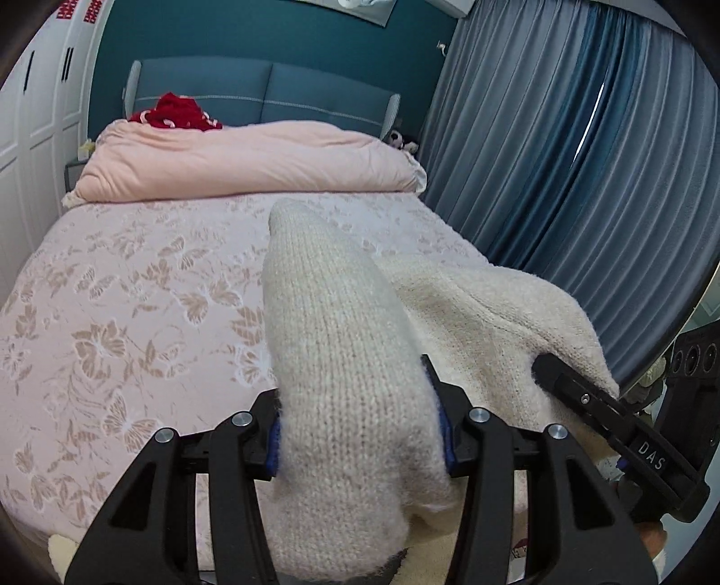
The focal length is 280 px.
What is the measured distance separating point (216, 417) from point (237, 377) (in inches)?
3.32

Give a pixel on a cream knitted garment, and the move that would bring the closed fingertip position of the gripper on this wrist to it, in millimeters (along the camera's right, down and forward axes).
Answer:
(341, 359), offset (-6, -12, -39)

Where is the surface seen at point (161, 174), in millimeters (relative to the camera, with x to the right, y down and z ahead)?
(-701, -416, 731)

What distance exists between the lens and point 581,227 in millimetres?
1061

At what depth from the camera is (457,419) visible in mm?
83

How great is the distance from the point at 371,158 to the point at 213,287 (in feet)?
3.860

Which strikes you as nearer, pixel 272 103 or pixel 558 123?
pixel 558 123

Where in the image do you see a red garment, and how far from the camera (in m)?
[177,115], 0.904 m

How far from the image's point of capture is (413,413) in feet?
0.264

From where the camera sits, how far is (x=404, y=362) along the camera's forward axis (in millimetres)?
95

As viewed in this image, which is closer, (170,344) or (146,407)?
(146,407)

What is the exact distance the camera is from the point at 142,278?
0.500 metres

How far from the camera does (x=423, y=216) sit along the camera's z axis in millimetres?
1339

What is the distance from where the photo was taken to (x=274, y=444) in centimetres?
7.5

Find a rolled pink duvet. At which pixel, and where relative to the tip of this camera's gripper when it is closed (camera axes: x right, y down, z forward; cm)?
(252,162), offset (-42.0, -54.7, 82.0)

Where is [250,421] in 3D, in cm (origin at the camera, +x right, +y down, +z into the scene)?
(-3.5, 4.2, 7.8)

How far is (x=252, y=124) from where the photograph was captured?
4.783 ft

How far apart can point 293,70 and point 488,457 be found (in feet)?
6.794

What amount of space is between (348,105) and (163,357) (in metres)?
1.948

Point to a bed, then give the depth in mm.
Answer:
(134, 324), 408 mm

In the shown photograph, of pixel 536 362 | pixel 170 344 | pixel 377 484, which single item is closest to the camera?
pixel 377 484
